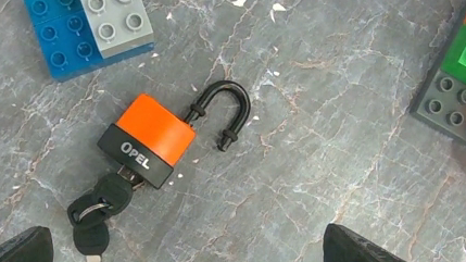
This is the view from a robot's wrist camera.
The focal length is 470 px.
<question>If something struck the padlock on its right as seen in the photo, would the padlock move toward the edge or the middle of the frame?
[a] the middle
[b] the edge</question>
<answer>b</answer>
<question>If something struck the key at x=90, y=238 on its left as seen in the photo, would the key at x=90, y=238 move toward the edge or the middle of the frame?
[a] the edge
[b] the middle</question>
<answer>b</answer>
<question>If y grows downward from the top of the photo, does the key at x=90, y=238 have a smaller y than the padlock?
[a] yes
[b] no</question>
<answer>b</answer>
